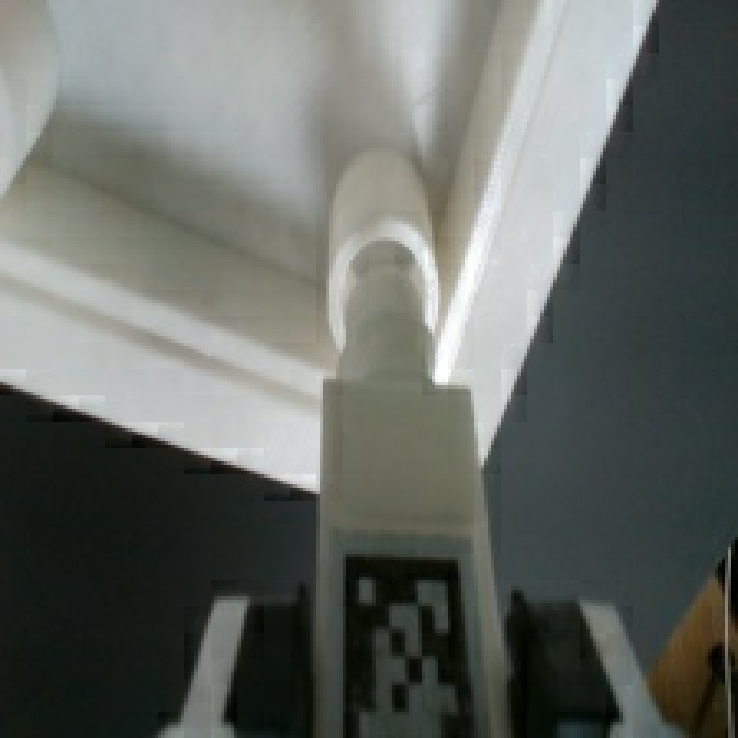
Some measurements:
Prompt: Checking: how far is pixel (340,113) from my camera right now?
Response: 15.8 cm.

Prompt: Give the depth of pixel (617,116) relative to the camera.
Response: 16.6 cm.

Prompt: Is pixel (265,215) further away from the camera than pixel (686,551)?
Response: No.

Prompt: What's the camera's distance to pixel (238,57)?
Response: 15.2 cm.

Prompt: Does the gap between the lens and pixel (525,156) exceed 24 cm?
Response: No.

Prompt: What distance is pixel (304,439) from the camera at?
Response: 16.8 cm.

